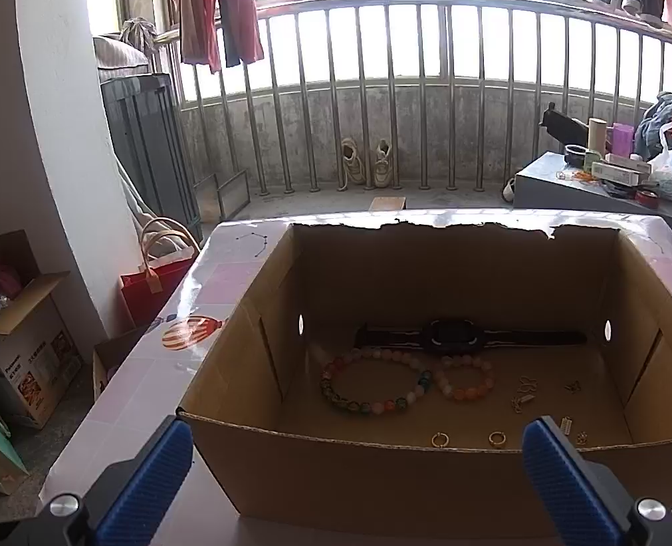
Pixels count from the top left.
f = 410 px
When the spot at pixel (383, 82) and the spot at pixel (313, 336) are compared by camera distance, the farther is the spot at pixel (383, 82).
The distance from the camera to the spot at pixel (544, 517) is 0.179m.
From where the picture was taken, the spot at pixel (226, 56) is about 1.640m away.
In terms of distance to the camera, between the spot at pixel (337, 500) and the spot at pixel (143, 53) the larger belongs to the spot at pixel (143, 53).
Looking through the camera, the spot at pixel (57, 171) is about 0.839m away.
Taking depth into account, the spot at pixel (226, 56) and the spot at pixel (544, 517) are 1.946m apart.
